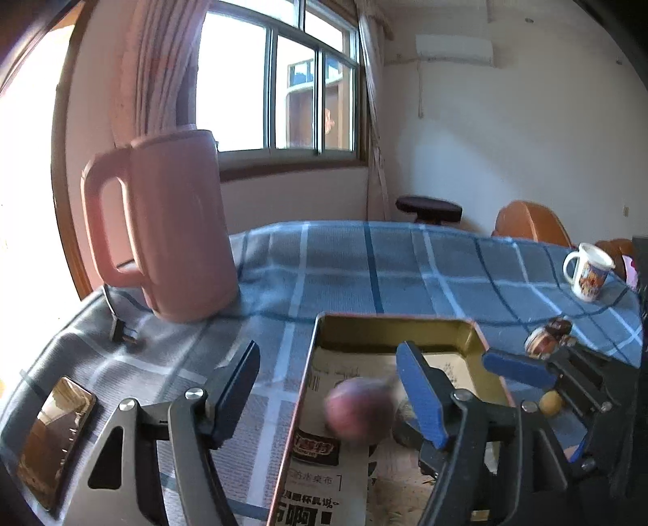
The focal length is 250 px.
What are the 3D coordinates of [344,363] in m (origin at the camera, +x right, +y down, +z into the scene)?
(0.017, 0.078, 0.223)

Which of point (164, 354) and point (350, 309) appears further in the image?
point (350, 309)

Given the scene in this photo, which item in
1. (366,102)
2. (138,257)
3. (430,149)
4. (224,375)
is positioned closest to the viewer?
(224,375)

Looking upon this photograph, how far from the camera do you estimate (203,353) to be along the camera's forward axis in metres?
0.223

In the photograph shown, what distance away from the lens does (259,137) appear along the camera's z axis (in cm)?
126.4

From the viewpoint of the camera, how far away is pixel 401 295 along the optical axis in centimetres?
32.9

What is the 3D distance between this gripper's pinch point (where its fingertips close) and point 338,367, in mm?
100

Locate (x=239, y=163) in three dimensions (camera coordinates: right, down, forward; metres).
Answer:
(-0.446, -0.597, 1.137)

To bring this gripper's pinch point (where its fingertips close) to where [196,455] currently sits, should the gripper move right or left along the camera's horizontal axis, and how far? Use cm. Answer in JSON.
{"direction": "left", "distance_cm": 3.4}

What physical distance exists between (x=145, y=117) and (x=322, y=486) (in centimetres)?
101.1

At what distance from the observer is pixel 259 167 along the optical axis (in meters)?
1.210

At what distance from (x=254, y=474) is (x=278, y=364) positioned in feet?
0.363

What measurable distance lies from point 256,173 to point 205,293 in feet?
3.655

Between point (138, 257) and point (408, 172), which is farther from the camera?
point (408, 172)

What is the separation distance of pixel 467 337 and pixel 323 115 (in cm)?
190.5

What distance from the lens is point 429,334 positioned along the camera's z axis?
0.711 ft

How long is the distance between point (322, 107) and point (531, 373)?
1.986 m

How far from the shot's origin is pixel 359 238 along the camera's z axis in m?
0.402

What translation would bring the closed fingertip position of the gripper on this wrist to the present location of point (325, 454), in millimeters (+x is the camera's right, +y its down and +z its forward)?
(0, 83, 6)

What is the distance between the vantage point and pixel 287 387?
0.648 feet

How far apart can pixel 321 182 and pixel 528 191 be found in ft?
6.650

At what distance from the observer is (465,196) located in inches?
84.74

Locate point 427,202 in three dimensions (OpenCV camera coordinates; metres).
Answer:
(0.918, -0.697, 2.052)

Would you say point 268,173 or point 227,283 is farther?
point 268,173

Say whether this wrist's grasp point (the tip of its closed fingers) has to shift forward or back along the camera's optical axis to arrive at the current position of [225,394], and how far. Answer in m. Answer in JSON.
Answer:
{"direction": "back", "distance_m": 0.056}

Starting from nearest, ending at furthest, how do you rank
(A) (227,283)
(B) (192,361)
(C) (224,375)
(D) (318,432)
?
(C) (224,375)
(D) (318,432)
(B) (192,361)
(A) (227,283)

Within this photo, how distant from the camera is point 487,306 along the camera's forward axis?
298mm
